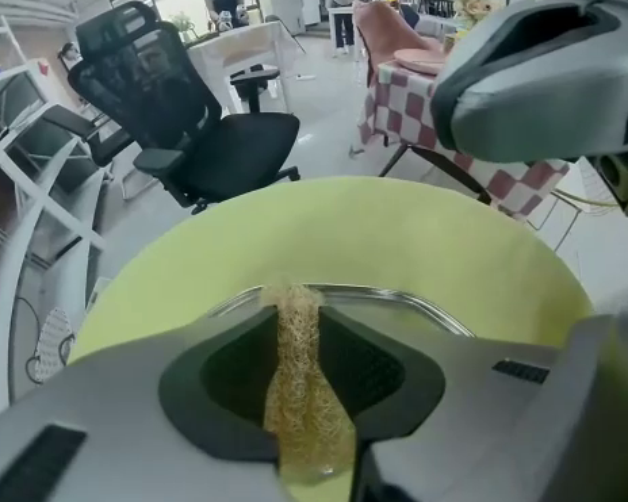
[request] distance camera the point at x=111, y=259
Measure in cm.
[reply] 108.0 centimetres
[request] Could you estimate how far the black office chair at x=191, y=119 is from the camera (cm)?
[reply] 70.8 centimetres
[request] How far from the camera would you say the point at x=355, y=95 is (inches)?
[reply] 68.0 inches
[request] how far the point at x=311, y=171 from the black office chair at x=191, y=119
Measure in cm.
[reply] 80.2 centimetres
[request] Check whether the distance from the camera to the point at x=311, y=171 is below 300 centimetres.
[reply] yes
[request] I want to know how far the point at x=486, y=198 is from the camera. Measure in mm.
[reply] 651 millimetres
